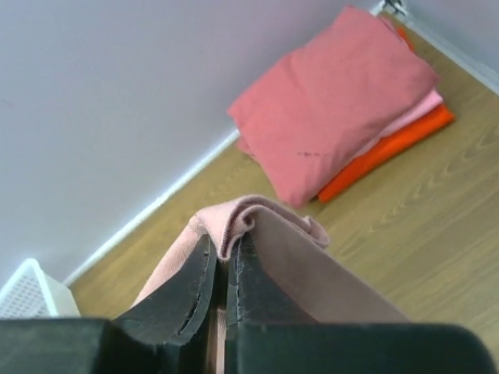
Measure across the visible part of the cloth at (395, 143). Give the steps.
True size ~ 19.8 cm
Edge pixels: (319, 193), (448, 110)
Size in pixels = sqrt((448 - 319)**2 + (193 - 110)**2) = 153 px
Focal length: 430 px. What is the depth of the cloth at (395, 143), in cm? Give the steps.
Distance from the camera = focal length * true size / size in pixels = 430 * 19.8 / 153 = 55.6 cm
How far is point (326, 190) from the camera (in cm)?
60.0
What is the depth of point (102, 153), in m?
0.717
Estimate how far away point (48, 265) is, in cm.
85.8
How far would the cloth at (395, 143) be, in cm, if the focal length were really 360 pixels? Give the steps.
Distance from the camera = focal length * true size / size in pixels = 360 * 19.8 / 153 = 46.6 cm
